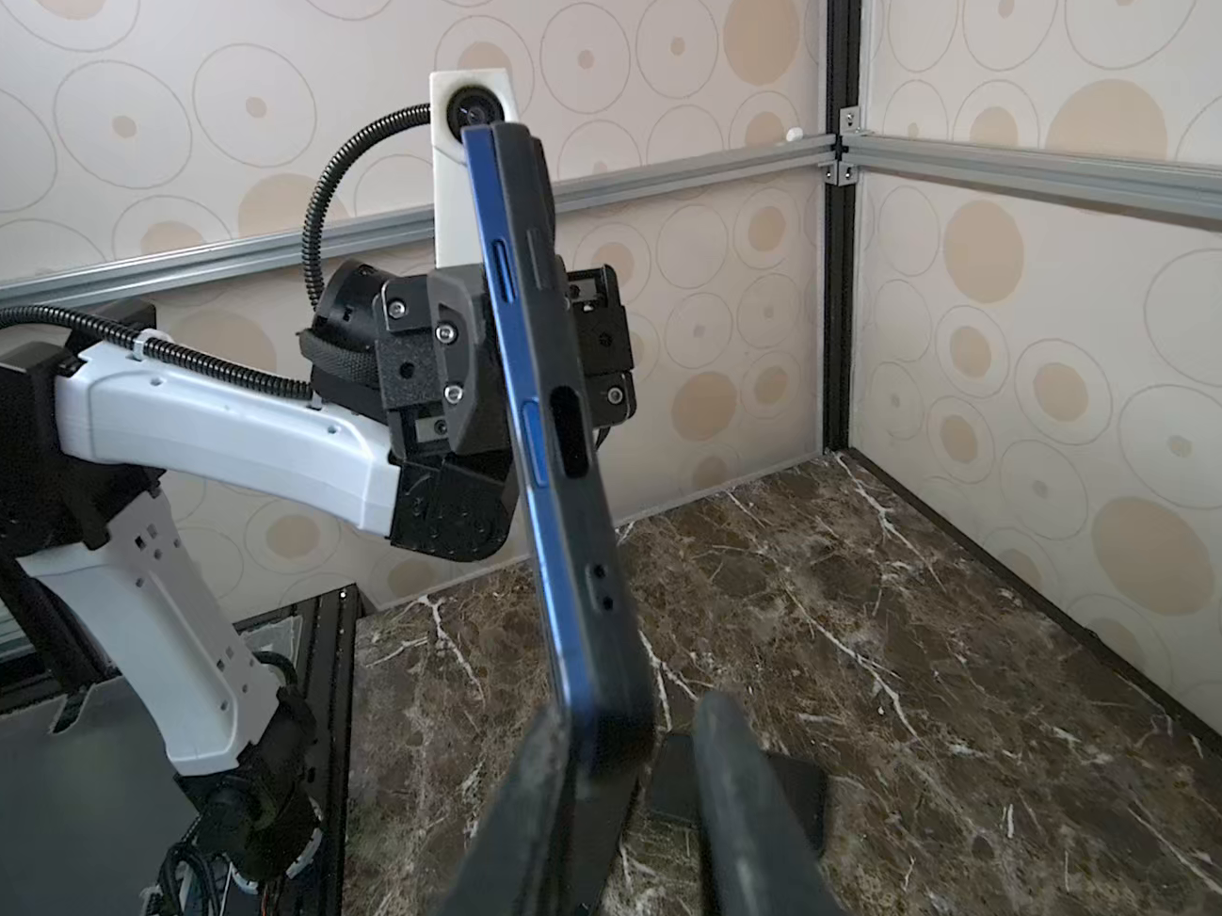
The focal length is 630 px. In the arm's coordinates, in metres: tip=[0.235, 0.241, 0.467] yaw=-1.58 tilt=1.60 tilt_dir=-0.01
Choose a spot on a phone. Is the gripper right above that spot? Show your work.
Phone: at (596, 659)
Where the gripper would land: (630, 734)
Offset right in the image ≈ -0.004 m
Offset up in the image ≈ 0.008 m
Image right, in the arm's axes = (cos(yaw), sin(yaw)) = (cos(-1.58), sin(-1.58)) = (-0.009, -1.000)
Image up, in the arm's axes = (-sin(yaw), cos(yaw)) = (1.000, -0.009)
Move = offset right · image right + offset up · image up = -0.004 · (-0.009, -1.000) + 0.008 · (1.000, -0.009) = (0.008, 0.004) m
Target = tip + move = (0.235, 0.241) + (0.008, 0.004) = (0.243, 0.245) m
Distance to move = √(0.008² + 0.004²) = 0.009 m
Lined up (within 0.02 m)? 0.009 < 0.02, so yes
